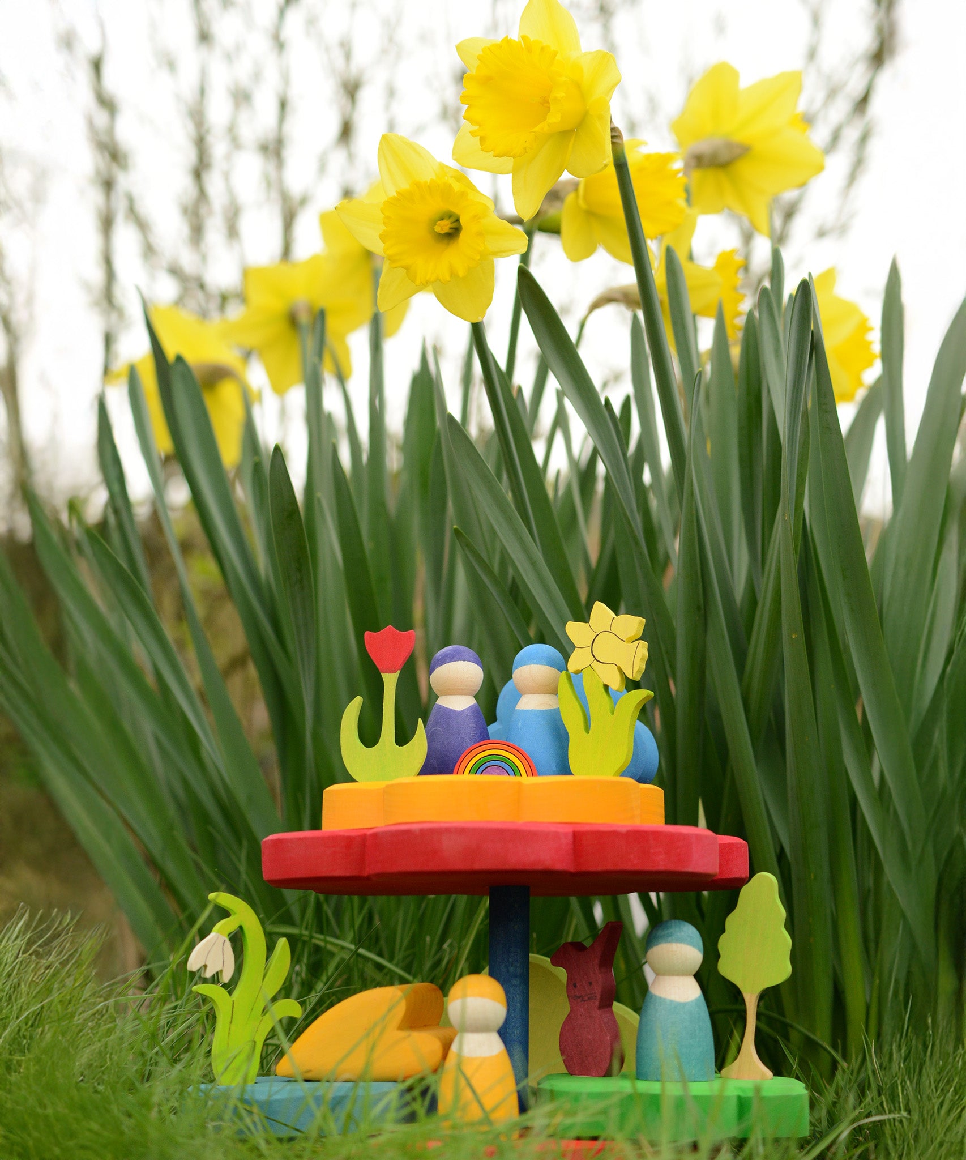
Find the true width of the wooden tree figure at x=755, y=962.
2.8 cm
For the log: distance between the red wooden platform at x=505, y=860 and the wooden tree figure at x=755, y=962?
12.6 cm
Can I get the width of the daffodil stem at x=649, y=312?
0.8 cm
Report the depth value at the maroon wooden bunny.
57.8 cm
In actual size, not how it looks in the picture, is the maroon wooden bunny or the red wooden platform bigger?
the red wooden platform
Check which of the red wooden platform and the daffodil stem at x=649, y=312 is farther from the camera.
the daffodil stem
